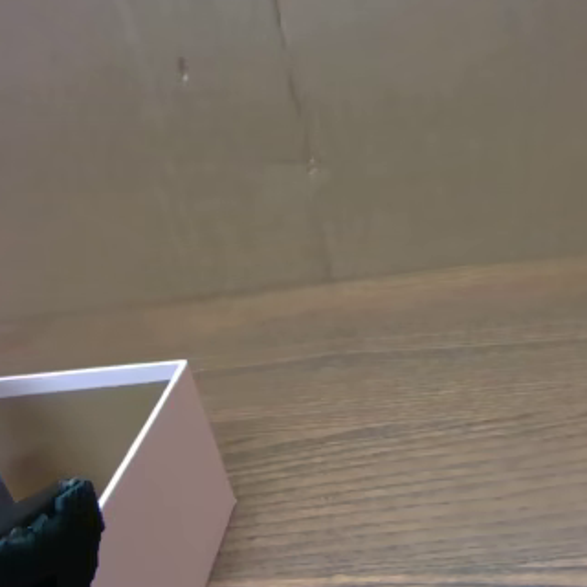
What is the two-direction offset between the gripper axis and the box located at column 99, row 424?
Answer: 16.1 centimeters to the left / 13.9 centimeters down
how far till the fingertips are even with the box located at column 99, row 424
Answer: Approx. 20.9 centimeters
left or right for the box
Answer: Left
